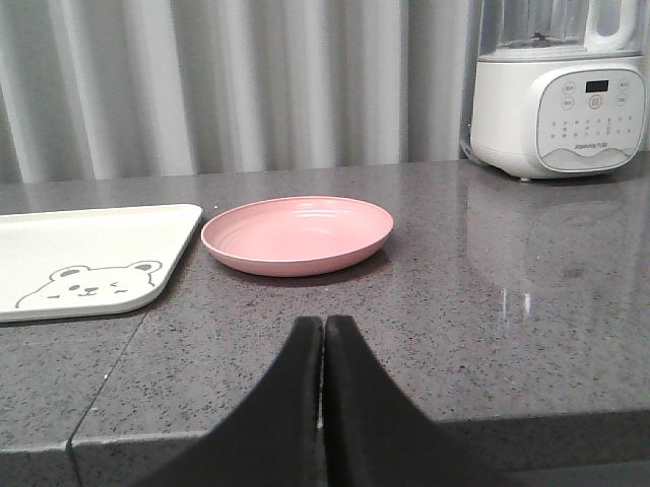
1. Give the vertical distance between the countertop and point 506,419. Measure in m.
0.000
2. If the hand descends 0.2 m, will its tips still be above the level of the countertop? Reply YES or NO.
NO
